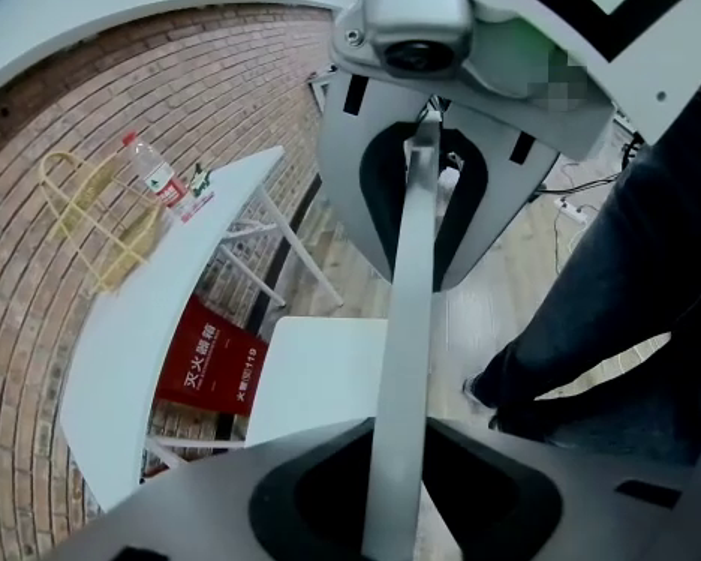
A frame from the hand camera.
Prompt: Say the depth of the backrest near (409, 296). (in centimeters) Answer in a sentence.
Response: The camera's distance to the backrest near (409, 296) comes out to 10 cm.

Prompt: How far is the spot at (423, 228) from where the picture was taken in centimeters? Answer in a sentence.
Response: In camera coordinates, the spot at (423, 228) has a depth of 11 cm.

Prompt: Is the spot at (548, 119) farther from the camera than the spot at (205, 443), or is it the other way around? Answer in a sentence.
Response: Between the spot at (548, 119) and the spot at (205, 443), the more distant from the lens is the spot at (205, 443).

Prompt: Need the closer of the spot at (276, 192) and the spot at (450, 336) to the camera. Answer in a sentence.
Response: Of the spot at (450, 336) and the spot at (276, 192), the one nearer the lens is the spot at (450, 336).

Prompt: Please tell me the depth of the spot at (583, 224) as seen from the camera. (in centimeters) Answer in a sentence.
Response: From the viewpoint of this photo, the spot at (583, 224) is 94 cm away.

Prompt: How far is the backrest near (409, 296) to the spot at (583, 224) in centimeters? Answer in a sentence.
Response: The direct distance between the backrest near (409, 296) and the spot at (583, 224) works out to 165 cm.

